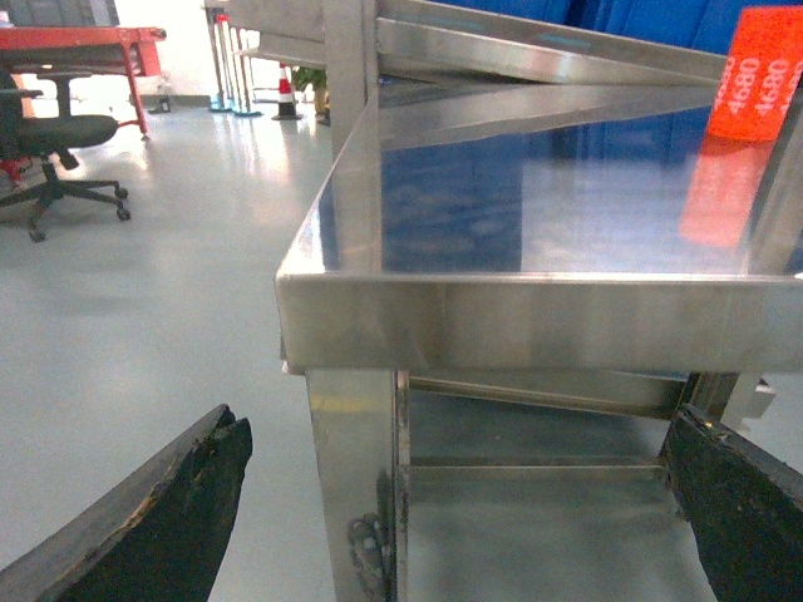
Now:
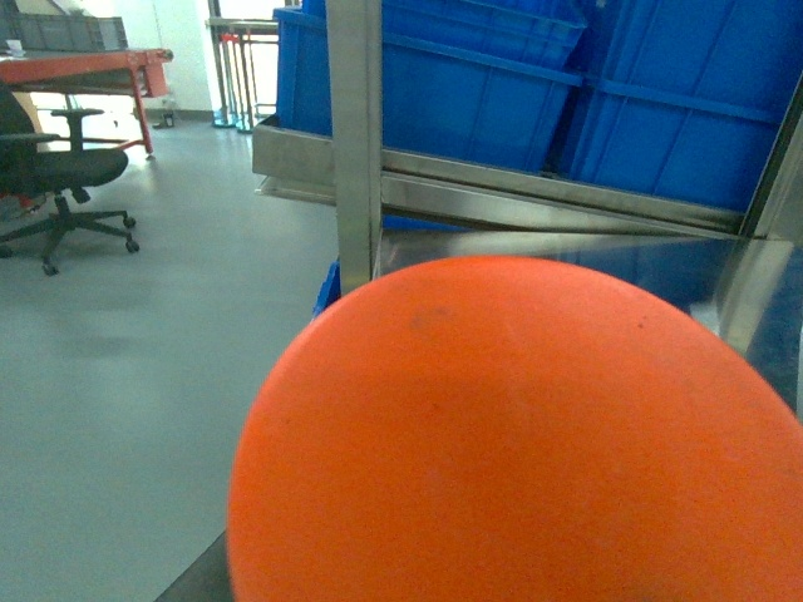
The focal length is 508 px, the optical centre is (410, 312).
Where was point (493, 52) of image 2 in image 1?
out of view
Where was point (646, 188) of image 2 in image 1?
[681, 43]
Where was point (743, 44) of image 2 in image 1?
out of view
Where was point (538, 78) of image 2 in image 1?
out of view
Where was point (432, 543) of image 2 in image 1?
out of view
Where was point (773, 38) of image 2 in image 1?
out of view
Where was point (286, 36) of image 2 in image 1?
out of view
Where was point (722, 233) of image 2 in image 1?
hidden
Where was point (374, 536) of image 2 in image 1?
out of view
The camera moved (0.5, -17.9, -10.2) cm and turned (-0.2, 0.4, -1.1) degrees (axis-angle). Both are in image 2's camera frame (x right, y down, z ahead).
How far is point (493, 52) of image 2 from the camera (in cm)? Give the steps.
In image 1: out of view, so can't triangulate
Depth by eye ~ 76.9 cm
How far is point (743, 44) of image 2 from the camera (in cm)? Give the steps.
In image 1: out of view, so can't triangulate
Depth by eye ~ 70.3 cm
